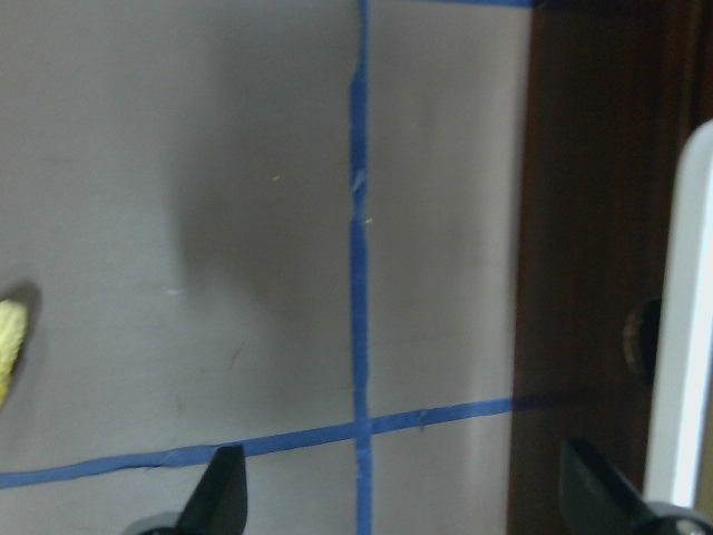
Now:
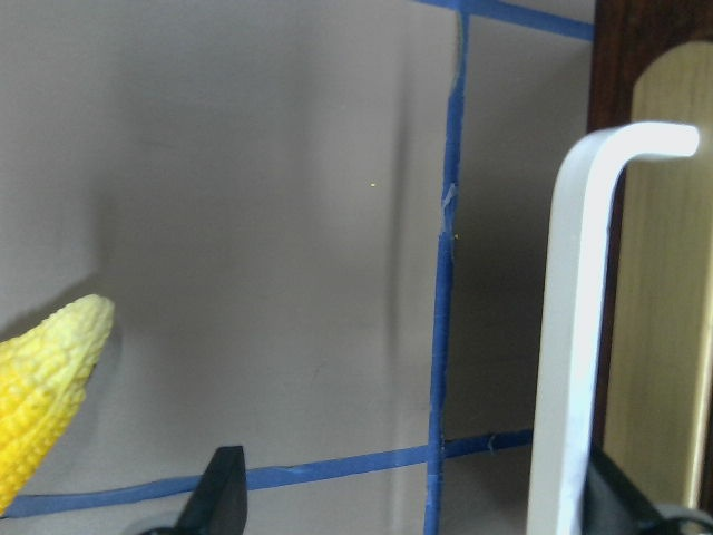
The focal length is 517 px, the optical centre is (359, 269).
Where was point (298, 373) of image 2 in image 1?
[215, 360]
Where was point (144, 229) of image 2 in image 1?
[52, 236]
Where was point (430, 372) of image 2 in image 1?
[351, 354]
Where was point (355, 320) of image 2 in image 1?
[269, 308]
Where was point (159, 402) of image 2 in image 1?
[85, 390]
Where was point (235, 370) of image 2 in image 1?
[153, 359]
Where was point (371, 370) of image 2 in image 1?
[289, 354]
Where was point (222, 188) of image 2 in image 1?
[122, 194]
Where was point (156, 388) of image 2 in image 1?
[80, 378]
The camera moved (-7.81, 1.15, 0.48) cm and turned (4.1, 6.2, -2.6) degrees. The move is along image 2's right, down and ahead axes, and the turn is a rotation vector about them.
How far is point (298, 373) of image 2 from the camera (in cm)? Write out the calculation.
In image 1: (215, 360)
Lens distortion: small
Without the rotation = (215, 360) rotated by (-4.1, -6.2, 2.6) degrees = (145, 395)
Parallax in x = 145 - 298 = -153 px
Pixels from centre = 145 - 359 = -214 px
Depth = (focal length × move right - pixels from centre × move ahead) / parallax = (517 × (-7.81) - (-214) × 0.48) / (-153) = (-4037.77 - (-102.72)) / (-153) = -3935.05 / (-153) = 25.7 cm
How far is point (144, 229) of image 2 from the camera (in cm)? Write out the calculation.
In image 1: (52, 236)
Lens distortion: small
Without the rotation = (52, 236) rotated by (-4.1, -6.2, 2.6) degrees = (-27, 256)
Parallax in x = -27 - 144 = -171 px
Pixels from centre = -27 - 359 = -386 px
Depth = (focal length × move right - pixels from centre × move ahead) / parallax = (517 × (-7.81) - (-386) × 0.48) / (-171) = (-4037.77 - (-185.28)) / (-171) = -3852.49 / (-171) = 22.5 cm
